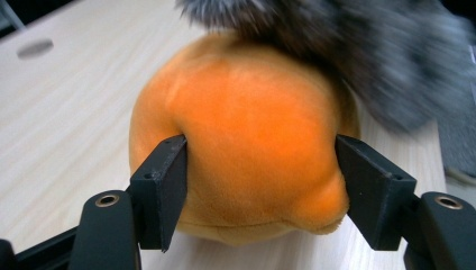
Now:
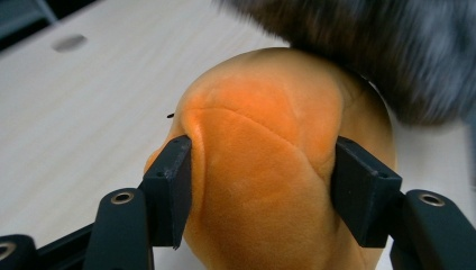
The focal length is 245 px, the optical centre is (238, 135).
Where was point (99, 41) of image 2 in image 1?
[68, 45]
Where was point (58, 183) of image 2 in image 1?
[19, 197]
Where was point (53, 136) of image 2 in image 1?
[14, 147]
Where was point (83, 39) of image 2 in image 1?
[50, 45]
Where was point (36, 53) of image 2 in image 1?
out of view
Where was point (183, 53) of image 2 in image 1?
[157, 56]
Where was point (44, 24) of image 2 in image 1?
[11, 30]
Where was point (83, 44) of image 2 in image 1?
[49, 50]
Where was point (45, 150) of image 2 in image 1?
[4, 161]
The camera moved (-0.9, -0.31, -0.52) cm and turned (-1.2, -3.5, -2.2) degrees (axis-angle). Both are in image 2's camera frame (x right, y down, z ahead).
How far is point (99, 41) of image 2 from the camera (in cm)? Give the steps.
Same point in image 1: (68, 45)
Lens distortion: small
Without the rotation = (68, 45) rotated by (1.2, 3.5, 2.2) degrees = (92, 37)
Parallax in x = 92 - 99 = -7 px, too small to triangulate
Estimated depth ~ 37.8 cm
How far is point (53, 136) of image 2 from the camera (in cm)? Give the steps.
Same point in image 1: (14, 147)
Lens distortion: small
Without the rotation = (14, 147) rotated by (1.2, 3.5, 2.2) degrees = (40, 133)
Parallax in x = 40 - 53 = -13 px
Pixels from centre = 40 - 238 = -198 px
Depth = (focal length * move right - pixels from centre * move ahead) / parallax = (245 * (-0.9) - (-198) * (-0.52)) / (-13) = (-220.5 - 102.96) / (-13) = -323.46 / (-13) = 24.9 cm
